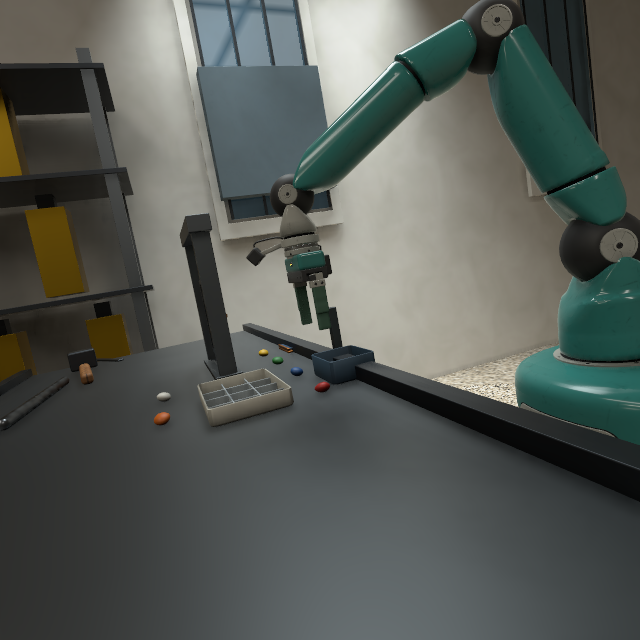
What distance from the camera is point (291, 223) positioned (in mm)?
735

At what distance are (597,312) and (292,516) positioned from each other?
553 millimetres

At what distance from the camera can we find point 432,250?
11.516 ft

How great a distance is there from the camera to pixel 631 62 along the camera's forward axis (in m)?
4.16

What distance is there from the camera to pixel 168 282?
9.289 ft

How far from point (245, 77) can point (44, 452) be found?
268.5 cm

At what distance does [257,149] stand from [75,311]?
5.019 feet

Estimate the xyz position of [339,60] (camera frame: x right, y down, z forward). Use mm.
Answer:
(142, -1890, 3151)

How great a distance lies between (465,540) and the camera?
0.34 meters

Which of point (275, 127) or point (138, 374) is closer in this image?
point (138, 374)

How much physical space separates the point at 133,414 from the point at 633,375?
0.89 meters

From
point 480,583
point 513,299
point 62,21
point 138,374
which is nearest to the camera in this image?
point 480,583

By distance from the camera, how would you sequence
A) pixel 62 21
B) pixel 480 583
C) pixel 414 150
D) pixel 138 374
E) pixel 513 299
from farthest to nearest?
pixel 513 299 > pixel 414 150 > pixel 62 21 > pixel 138 374 > pixel 480 583

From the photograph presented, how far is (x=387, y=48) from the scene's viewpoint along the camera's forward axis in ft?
10.75

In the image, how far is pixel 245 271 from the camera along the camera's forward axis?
3.00 metres

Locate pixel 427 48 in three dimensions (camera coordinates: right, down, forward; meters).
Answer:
(0.166, -0.419, 0.667)

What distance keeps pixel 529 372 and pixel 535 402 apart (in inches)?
2.23

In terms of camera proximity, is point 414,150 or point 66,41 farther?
point 414,150

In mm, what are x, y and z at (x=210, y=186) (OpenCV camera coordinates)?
(-714, -871, 2822)

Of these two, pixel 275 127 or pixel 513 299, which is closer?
pixel 275 127

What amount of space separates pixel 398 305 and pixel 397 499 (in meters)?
3.07

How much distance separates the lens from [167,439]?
0.71m

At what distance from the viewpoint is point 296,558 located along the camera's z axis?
0.36 meters
